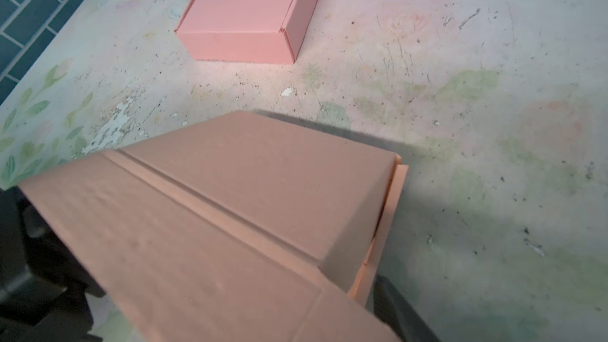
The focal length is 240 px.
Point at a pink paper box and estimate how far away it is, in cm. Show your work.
Position in the image: (250, 8)
Opposite edges: (177, 26), (313, 10)
Apparent size = √((313 − 177)² + (26 − 10)²) = 137 px
True size ≈ 16.8 cm
Depth = focal length × true size ÷ apparent size = 240 × 16.8 ÷ 137 = 29.4 cm
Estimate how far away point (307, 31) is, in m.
0.294
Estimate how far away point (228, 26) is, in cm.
27.2
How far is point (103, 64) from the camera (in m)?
0.404
